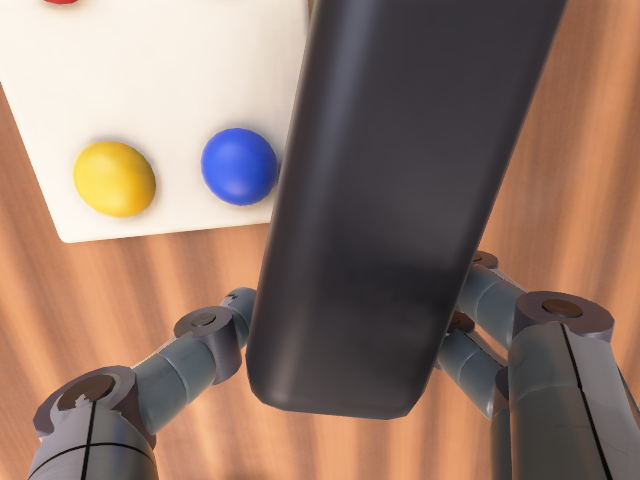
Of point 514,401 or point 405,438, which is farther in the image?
point 405,438

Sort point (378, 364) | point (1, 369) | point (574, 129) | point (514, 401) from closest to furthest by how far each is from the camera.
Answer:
point (514, 401), point (378, 364), point (574, 129), point (1, 369)

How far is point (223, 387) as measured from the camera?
0.197m

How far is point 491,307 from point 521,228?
114mm

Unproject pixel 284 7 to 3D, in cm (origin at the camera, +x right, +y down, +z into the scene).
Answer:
(-1.5, -9.8, 13.2)

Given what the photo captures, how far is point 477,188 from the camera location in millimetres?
69

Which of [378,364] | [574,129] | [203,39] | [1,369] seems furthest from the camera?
[1,369]

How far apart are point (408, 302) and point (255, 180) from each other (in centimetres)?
9.4

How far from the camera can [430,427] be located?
0.214 metres

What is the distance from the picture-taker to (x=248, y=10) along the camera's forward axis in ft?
0.432

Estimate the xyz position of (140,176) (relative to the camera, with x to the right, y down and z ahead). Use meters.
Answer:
(-0.083, -0.029, 0.144)

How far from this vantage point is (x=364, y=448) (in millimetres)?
217

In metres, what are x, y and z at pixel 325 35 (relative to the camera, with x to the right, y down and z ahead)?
(0.001, -0.040, 0.062)

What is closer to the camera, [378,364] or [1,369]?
[378,364]

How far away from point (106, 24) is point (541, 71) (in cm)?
16.1

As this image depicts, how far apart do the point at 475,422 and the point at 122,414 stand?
22.5 cm

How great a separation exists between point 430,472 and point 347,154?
0.259 m

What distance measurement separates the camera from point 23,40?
5.20 inches

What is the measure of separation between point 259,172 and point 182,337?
0.078 metres

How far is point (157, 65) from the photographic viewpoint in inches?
5.39

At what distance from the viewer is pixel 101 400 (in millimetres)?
69

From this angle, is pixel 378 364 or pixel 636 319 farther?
pixel 636 319

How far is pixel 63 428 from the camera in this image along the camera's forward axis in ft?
0.207
